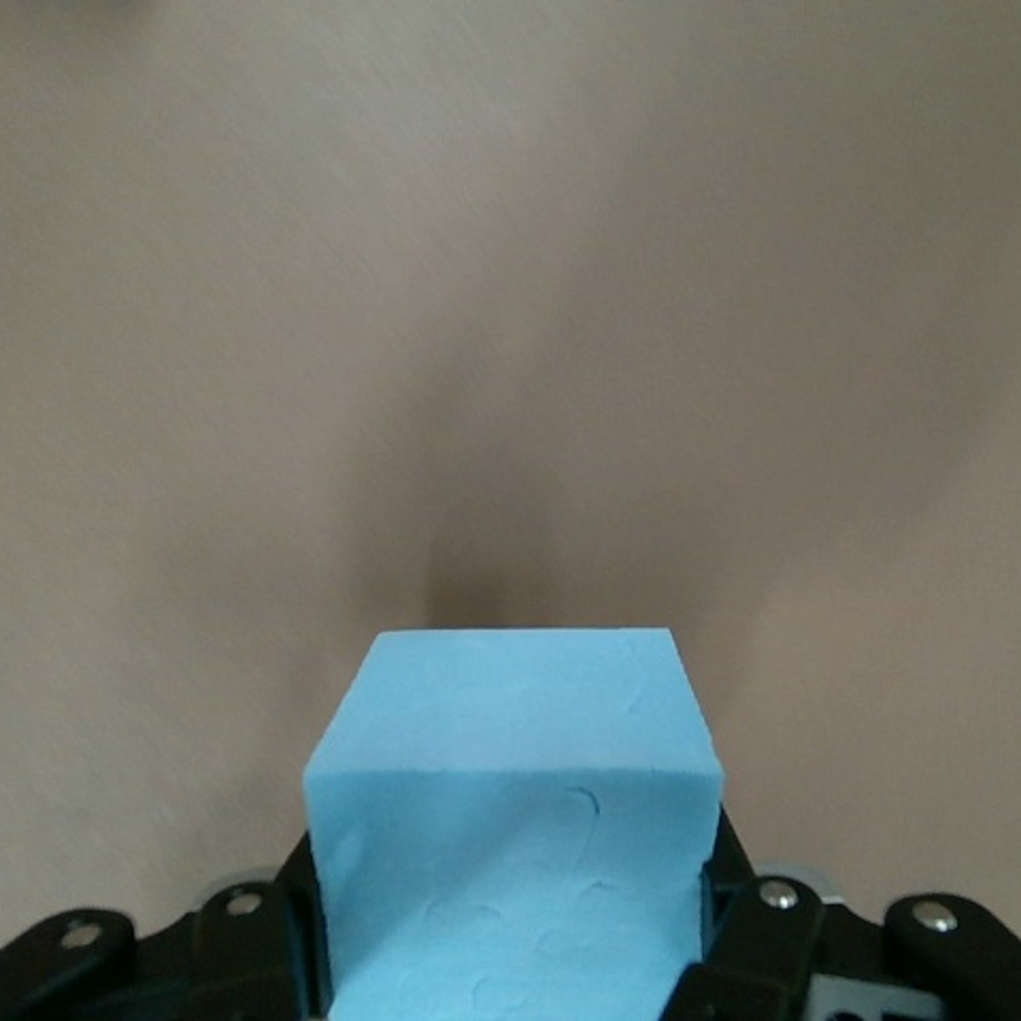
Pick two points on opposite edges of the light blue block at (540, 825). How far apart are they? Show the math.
Actual size ~ 5.9 cm
Opposite edges: (311, 825), (715, 825)
Size in the image = 715 - 311 = 404 px
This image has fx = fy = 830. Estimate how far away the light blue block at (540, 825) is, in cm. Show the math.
Depth = focal length * actual size / size in the image = 830 * 5.9 / 404 = 12.1 cm
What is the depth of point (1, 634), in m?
0.174
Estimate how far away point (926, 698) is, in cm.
21.7
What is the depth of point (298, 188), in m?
0.168
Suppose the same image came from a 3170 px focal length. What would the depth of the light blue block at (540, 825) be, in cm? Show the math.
Depth = focal length * actual size / size in the image = 3170 * 5.9 / 404 = 46.3 cm
